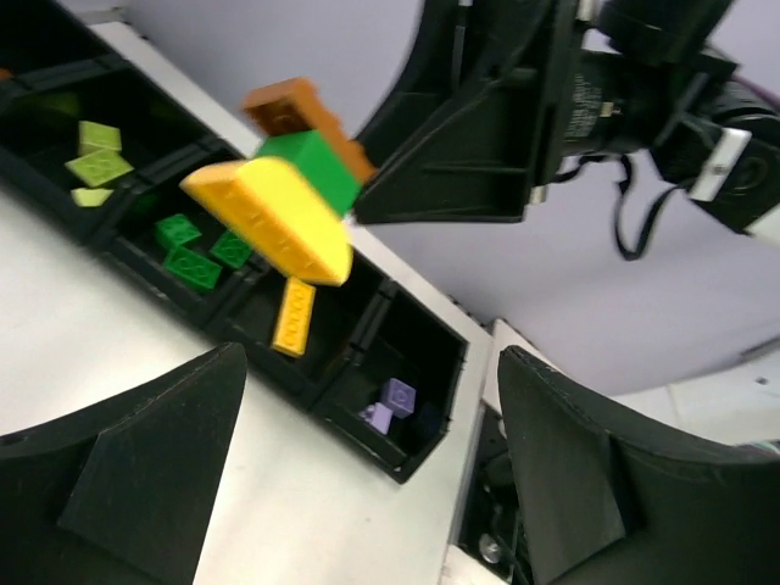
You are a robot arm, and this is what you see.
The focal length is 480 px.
If I tell someone to run a cable straight from the camera to one object, which needs less cable, the lilac brick at column 399, row 395 or the green brick at column 305, row 149?
The green brick
In a nearest-first ordering of the green brick at column 305, row 149 and the lilac brick at column 399, row 395 by distance from the camera, would placing the lilac brick at column 399, row 395 first be wrong or correct?
Wrong
